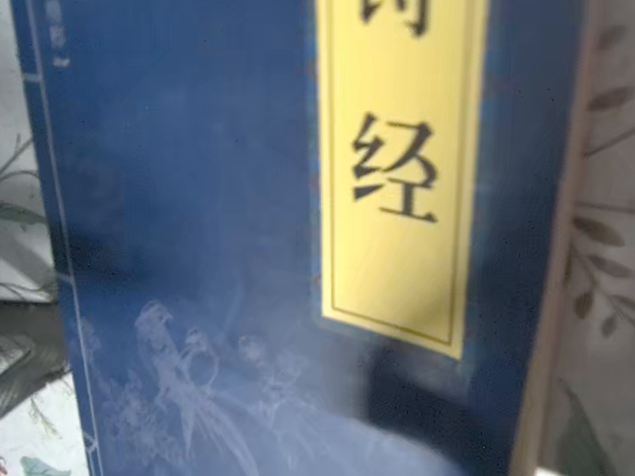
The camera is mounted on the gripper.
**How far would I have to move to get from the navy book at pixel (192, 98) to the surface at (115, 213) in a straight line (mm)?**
Close to 39 mm.

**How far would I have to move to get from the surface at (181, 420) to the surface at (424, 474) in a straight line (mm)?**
Close to 67 mm.

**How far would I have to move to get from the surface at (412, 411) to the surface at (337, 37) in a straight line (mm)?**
Close to 67 mm.

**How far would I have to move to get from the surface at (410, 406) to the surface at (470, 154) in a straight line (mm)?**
Close to 49 mm.

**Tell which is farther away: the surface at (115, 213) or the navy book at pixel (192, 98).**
It would be the surface at (115, 213).

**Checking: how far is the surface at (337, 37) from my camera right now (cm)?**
About 8.4 cm.

